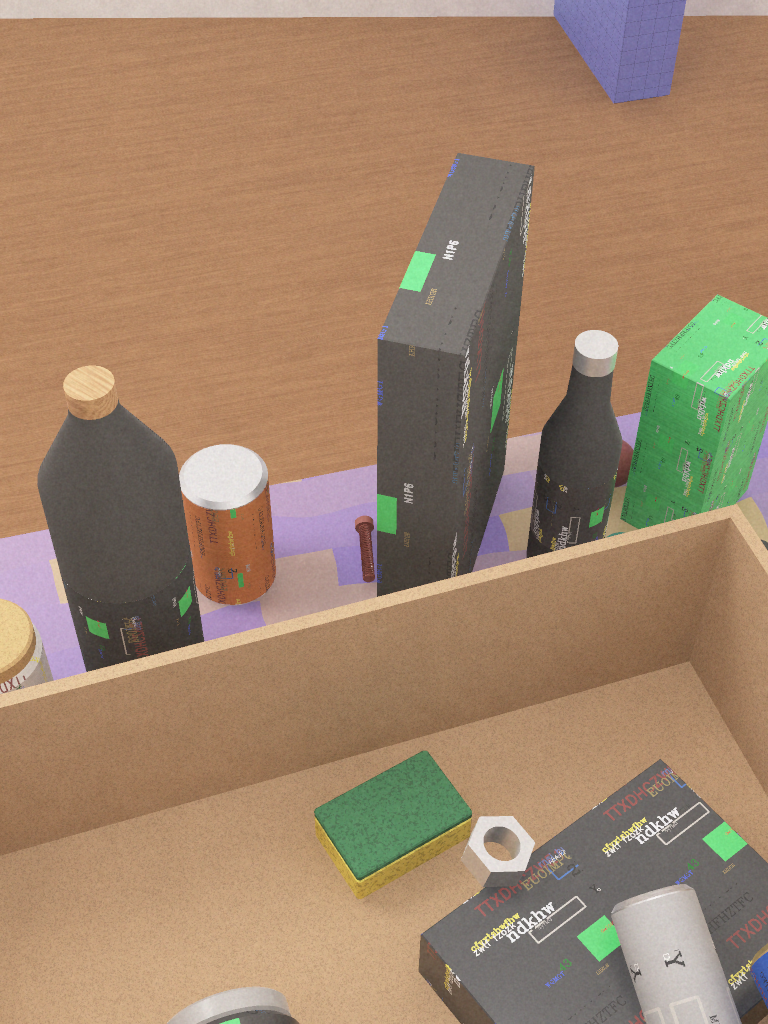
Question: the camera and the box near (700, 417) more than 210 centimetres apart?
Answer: No

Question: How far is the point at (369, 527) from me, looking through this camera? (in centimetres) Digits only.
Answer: 116.3

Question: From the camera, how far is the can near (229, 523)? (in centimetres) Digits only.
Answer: 104.3

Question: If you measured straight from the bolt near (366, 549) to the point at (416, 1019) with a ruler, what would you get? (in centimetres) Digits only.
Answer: 38.2

